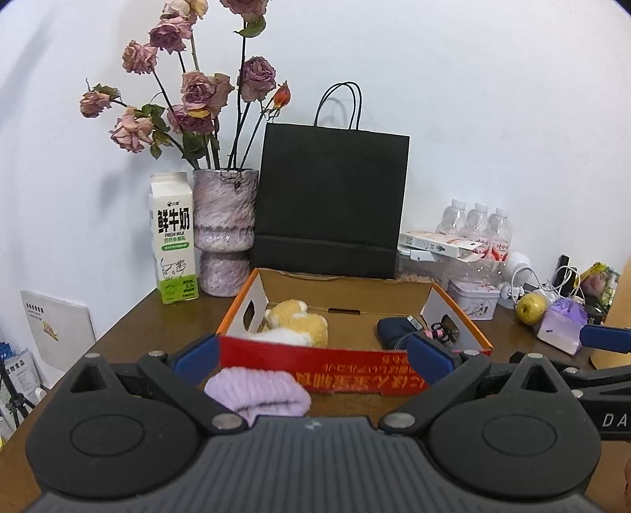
Estimate the distance from the camera to point (310, 309). (Unit: inches) Roughly is fine. Number only.
21
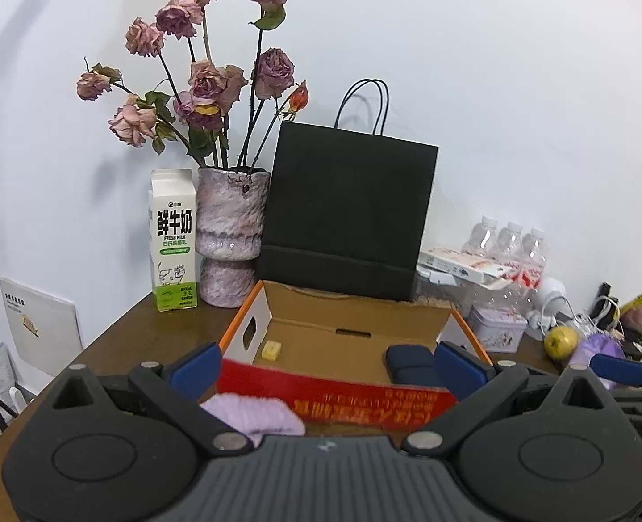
Estimate the distance from the camera to point (564, 365). (Unit: inches) Roughly is fine. Number only.
19
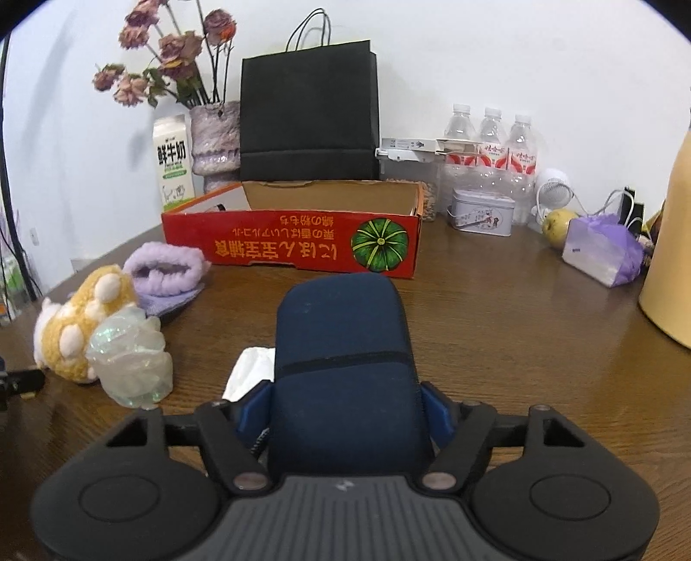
Estimate the distance from the camera to point (207, 399). (Unit: inches) Roughly is fine. Number only.
8
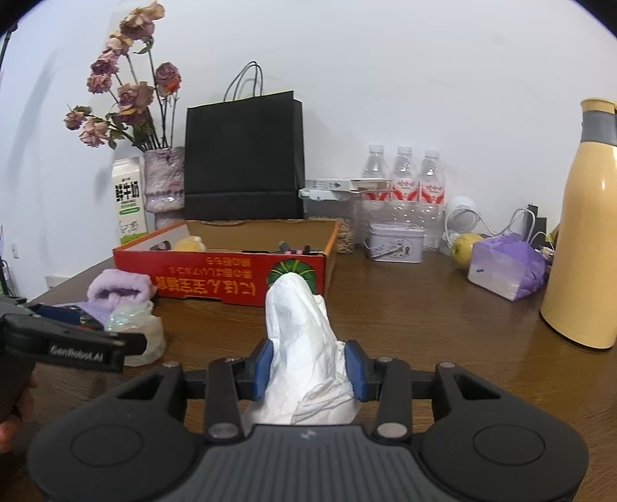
Estimate the distance from the camera to point (204, 241). (Unit: inches) Roughly is fine. Number only.
23
